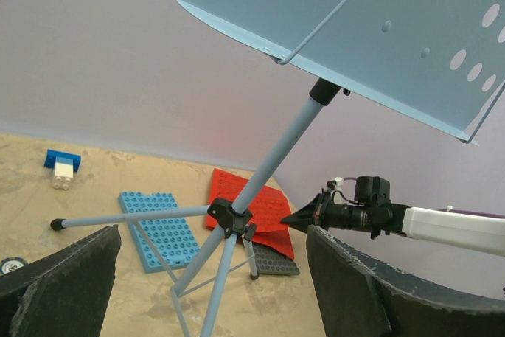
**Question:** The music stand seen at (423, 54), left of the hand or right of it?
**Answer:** Right

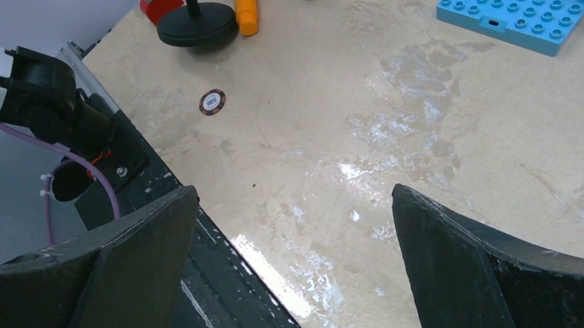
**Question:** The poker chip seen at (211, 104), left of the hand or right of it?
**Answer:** Left

